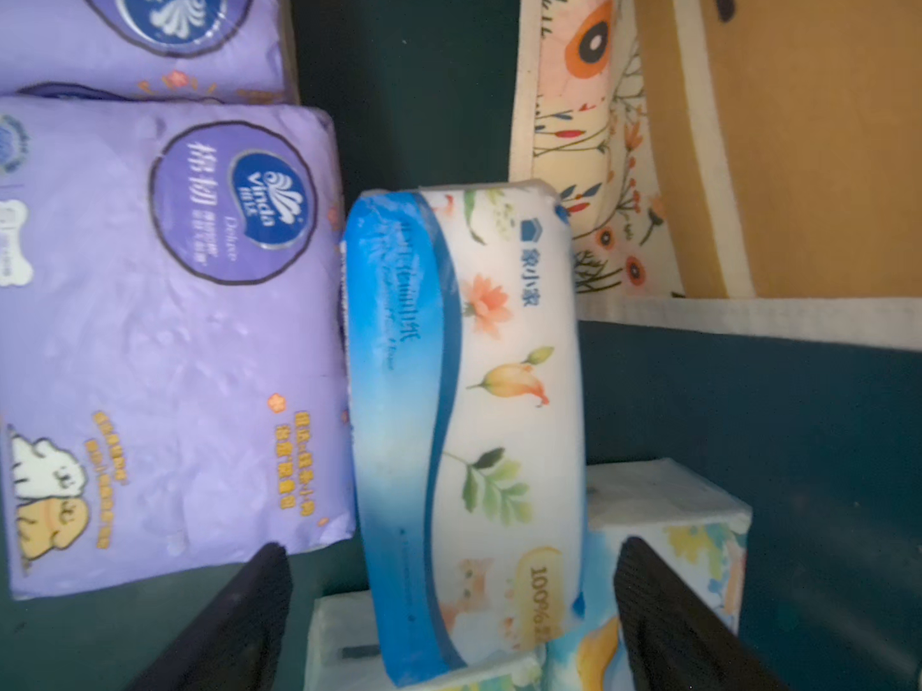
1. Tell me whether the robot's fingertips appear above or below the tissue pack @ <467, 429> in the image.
The robot's fingertips appear below the tissue pack @ <467, 429> in the image.
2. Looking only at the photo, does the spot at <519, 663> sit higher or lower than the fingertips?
The spot at <519, 663> is lower in the photo.
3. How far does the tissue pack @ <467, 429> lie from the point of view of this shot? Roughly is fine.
That's 119mm.
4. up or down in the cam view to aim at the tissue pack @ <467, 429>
Direction: up.
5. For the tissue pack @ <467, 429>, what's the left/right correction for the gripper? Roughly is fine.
About 7mm right.
